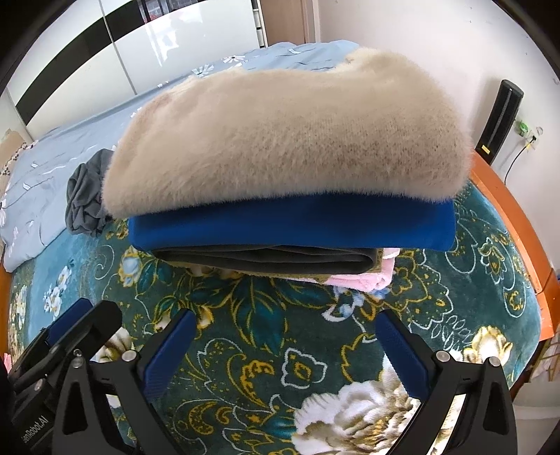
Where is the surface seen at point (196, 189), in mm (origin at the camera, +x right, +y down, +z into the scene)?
(-55, -35, 124)

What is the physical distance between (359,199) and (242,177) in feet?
0.23

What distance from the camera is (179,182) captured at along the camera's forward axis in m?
0.12

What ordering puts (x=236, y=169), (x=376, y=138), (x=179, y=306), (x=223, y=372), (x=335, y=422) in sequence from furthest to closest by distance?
(x=179, y=306) → (x=223, y=372) → (x=335, y=422) → (x=236, y=169) → (x=376, y=138)

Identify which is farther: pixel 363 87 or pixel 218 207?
pixel 218 207

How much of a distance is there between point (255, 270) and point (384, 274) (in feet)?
0.47

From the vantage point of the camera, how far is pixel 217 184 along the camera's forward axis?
0.381ft

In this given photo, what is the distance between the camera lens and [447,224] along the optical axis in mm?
118

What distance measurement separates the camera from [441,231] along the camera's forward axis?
0.394 ft

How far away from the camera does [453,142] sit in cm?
6.4

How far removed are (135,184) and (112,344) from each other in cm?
28.9

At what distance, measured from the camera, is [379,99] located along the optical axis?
0.271 feet

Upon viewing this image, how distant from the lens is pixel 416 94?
0.245 ft

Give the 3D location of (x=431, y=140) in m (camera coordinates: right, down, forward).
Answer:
(0.065, -0.046, 0.069)

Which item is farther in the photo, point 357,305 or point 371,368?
point 357,305

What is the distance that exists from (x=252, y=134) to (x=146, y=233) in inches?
6.46

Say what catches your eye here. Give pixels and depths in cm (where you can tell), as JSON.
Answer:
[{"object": "fluffy beige sweater", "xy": [287, 133], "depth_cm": 9.3}, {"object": "green floral blanket", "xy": [245, 333], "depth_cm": 24.6}, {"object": "blue garment", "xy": [291, 228], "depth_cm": 13.7}, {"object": "crumpled grey garment", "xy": [84, 200]}]

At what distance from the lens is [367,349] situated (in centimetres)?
21.8
